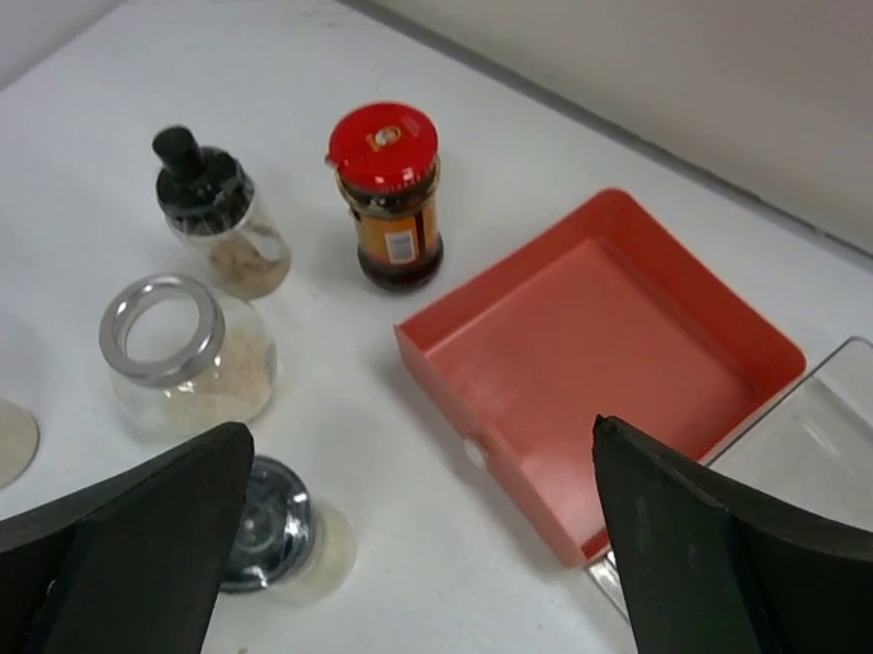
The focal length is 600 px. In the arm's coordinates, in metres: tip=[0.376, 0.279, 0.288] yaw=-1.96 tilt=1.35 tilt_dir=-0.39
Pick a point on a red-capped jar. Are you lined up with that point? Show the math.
Red-capped jar: pixel (388, 193)
Where the gripper would land, going straight down: (443, 573)
Gap right in the image ≈ -0.027 m
Gap up in the image ≈ 0.192 m
Image right, in the arm's axes = (cos(yaw), sin(yaw)) = (cos(-1.96), sin(-1.96)) = (-0.379, -0.925)
Image up, in the arm's axes = (-sin(yaw), cos(yaw)) = (0.925, -0.379)
Move = gap right × image right + gap up × image up = -0.027 × (-0.379, -0.925) + 0.192 × (0.925, -0.379) = (0.188, -0.048) m
Goal = tip + move = (0.376, 0.279) + (0.188, -0.048) = (0.564, 0.231) m
Length of the move = √(0.188² + (-0.048)²) = 0.194 m
Lined up (within 0.02 m)? 0.194 ≥ 0.02, so no
